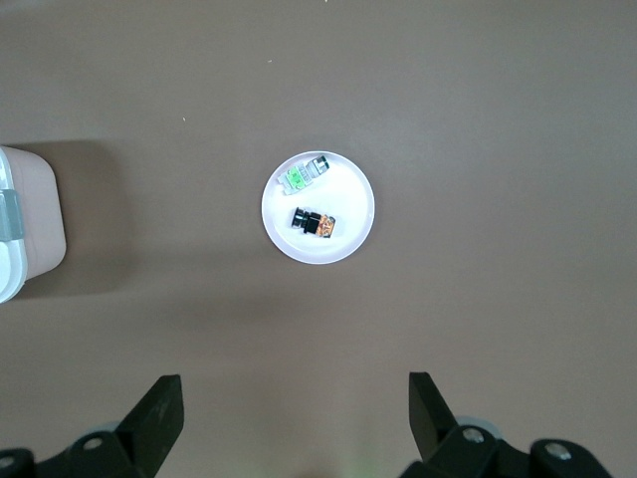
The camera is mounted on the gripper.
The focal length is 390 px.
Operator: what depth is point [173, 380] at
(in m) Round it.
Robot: 0.14 m from the camera.
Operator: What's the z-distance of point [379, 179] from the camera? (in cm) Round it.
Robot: Approximately 64 cm.
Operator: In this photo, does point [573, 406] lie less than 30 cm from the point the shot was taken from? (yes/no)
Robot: no
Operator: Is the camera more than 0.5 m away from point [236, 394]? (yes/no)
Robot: yes
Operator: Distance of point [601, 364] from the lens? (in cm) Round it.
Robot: Roughly 70 cm.
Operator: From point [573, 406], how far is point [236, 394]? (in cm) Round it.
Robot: Close to 62 cm.
